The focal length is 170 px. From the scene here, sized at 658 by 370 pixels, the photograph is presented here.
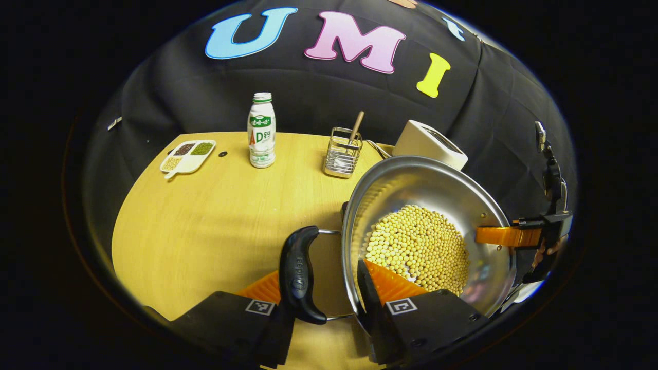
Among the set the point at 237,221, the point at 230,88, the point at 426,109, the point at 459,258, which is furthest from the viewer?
the point at 426,109

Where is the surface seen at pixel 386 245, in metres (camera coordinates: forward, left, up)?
(0.193, -0.076, -0.084)

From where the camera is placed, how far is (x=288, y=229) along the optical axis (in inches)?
11.02

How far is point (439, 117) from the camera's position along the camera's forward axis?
0.664 meters

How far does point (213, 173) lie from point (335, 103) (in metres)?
0.506

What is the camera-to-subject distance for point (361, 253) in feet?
0.584

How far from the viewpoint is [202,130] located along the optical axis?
1.559 feet

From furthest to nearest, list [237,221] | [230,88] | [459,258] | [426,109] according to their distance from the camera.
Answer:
1. [426,109]
2. [230,88]
3. [237,221]
4. [459,258]

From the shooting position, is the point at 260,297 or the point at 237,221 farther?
the point at 237,221

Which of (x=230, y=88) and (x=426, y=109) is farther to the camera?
(x=426, y=109)

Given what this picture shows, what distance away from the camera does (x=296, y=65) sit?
1.355ft

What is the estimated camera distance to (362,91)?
531 millimetres

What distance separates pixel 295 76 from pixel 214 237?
0.598 m

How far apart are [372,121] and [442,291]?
2.335 ft

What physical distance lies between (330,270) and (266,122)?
34.0cm

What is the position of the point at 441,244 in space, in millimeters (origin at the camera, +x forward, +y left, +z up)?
(202, -180, -101)

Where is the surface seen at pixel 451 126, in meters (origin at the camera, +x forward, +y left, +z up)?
(0.710, -0.733, 0.417)

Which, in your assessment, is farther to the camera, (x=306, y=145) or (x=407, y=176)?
(x=306, y=145)

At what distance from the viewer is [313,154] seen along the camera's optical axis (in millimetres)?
470

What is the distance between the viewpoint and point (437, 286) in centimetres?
15.0

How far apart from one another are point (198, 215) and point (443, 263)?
442 mm

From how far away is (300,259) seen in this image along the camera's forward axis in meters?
0.099
